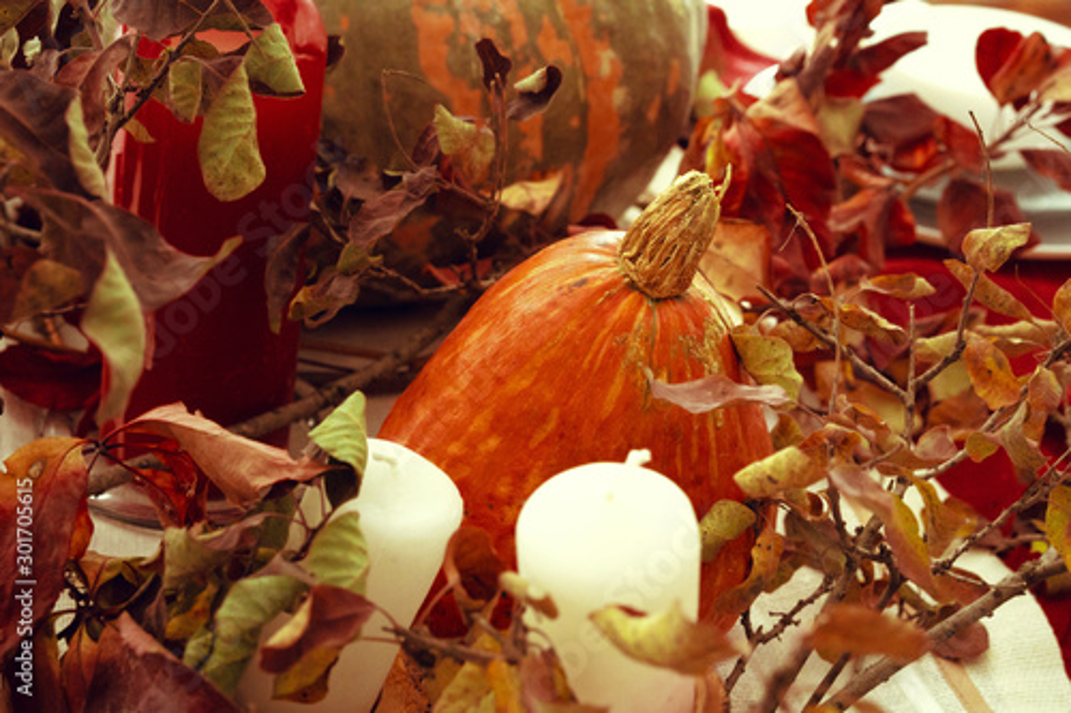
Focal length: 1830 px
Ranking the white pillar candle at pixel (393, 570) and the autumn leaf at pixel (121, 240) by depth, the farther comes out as the white pillar candle.
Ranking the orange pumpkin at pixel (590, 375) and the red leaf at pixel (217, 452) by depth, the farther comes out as the orange pumpkin.
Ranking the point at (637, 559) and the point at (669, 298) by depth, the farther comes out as the point at (669, 298).
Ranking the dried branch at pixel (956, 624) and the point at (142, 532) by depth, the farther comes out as the point at (142, 532).
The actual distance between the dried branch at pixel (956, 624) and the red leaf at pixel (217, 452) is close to 309 millimetres.
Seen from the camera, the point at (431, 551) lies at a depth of 722 millimetres.
